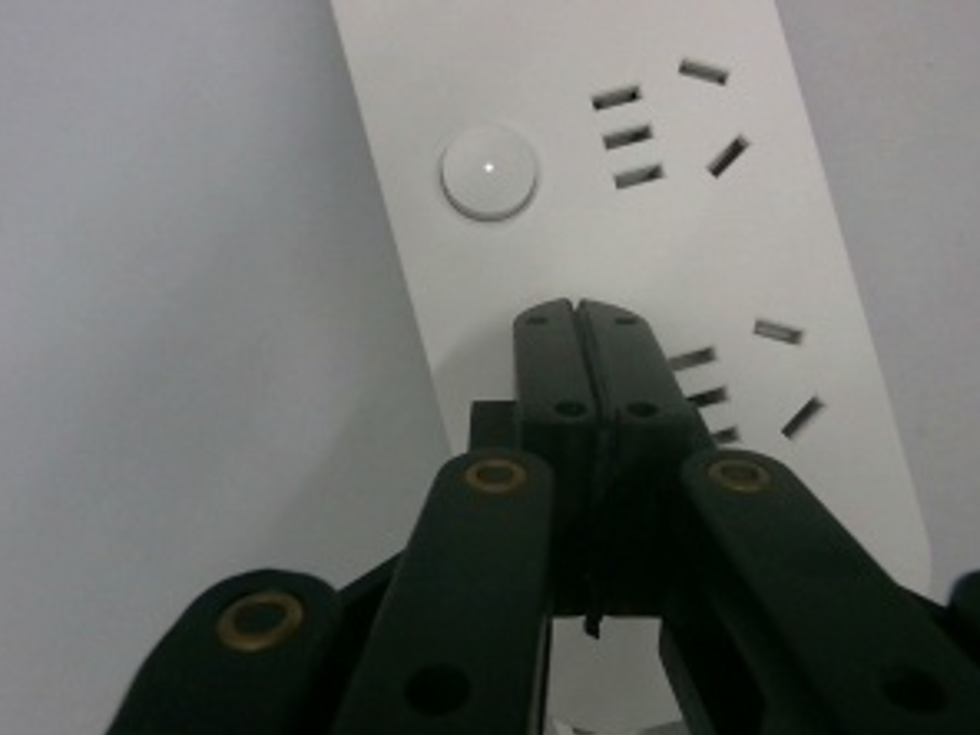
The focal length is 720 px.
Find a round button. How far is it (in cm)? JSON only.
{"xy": [491, 160], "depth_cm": 11.0}
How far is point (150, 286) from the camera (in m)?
0.139
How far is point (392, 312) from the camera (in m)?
0.140
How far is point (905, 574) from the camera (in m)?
0.111
